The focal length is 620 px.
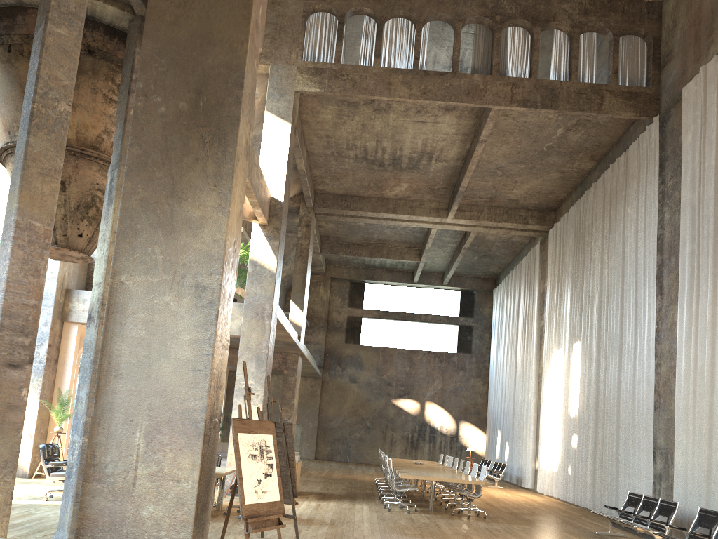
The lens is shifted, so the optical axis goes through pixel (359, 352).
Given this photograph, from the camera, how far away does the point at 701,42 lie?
1186cm

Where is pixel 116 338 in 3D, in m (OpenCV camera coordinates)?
(-2.32, -0.14, 5.91)

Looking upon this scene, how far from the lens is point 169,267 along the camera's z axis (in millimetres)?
5999

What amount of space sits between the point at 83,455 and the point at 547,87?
1204 centimetres

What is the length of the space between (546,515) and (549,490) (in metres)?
4.75

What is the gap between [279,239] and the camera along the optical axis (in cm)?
1311

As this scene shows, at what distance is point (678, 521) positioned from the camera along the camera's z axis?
36.1ft

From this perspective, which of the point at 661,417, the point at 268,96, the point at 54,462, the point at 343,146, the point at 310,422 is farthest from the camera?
the point at 310,422

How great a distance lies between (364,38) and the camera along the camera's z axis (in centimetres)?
1406

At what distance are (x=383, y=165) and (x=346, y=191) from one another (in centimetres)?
255

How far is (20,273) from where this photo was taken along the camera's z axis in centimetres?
529

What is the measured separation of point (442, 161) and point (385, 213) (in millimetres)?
3495

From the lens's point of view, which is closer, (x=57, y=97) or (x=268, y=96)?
(x=57, y=97)

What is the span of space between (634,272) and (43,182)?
12.0 metres

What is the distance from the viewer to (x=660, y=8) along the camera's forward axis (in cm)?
1375

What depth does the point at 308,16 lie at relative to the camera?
14.0 meters

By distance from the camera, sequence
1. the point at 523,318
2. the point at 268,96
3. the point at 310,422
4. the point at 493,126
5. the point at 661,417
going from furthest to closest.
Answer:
the point at 310,422
the point at 523,318
the point at 493,126
the point at 268,96
the point at 661,417

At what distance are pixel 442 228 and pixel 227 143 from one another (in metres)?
16.3

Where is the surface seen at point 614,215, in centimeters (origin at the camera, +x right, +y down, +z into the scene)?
(623, -335, 1501)

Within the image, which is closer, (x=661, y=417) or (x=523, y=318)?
(x=661, y=417)

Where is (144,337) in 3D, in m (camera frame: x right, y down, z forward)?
(-2.06, -0.14, 5.91)

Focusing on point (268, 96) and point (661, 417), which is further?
point (268, 96)

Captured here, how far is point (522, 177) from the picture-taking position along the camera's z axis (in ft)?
60.2
